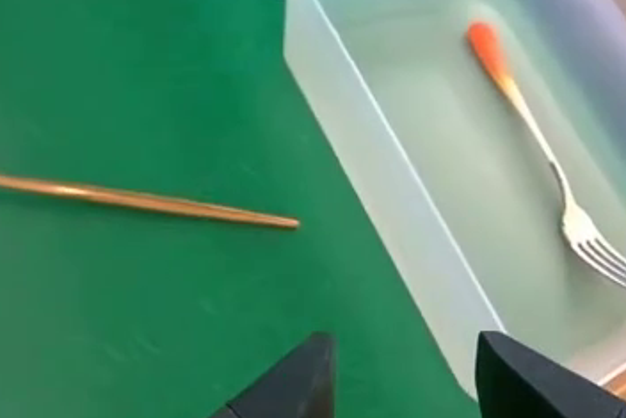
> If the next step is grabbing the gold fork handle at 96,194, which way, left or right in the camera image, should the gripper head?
left
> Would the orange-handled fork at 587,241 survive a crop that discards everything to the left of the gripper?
yes
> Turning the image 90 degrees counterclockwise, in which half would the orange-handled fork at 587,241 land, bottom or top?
top
